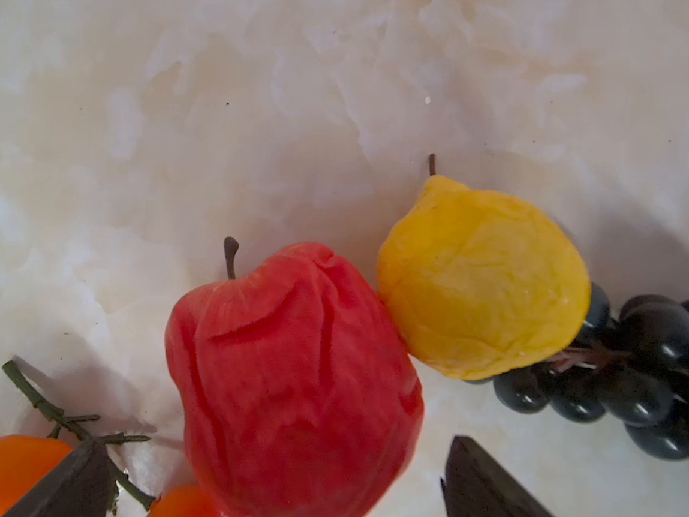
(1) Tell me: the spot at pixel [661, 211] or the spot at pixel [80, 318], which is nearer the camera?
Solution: the spot at pixel [80, 318]
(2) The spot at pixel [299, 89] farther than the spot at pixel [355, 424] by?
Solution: 5.8 centimeters
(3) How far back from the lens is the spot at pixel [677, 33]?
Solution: 17.8 centimeters
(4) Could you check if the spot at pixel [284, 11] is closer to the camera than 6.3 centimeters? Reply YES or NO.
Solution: NO
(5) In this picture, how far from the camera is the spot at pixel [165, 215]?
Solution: 14.0 centimeters
